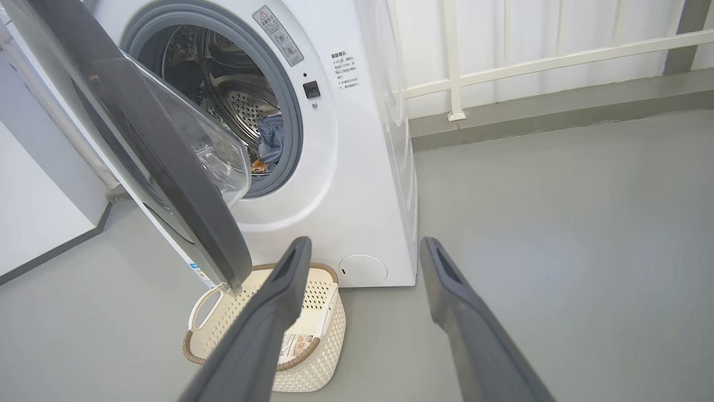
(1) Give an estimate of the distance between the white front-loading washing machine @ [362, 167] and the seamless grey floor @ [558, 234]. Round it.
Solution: roughly 19 in
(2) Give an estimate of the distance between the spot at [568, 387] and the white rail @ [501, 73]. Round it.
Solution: roughly 40 in
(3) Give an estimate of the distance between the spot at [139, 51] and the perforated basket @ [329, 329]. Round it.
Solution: roughly 20 in
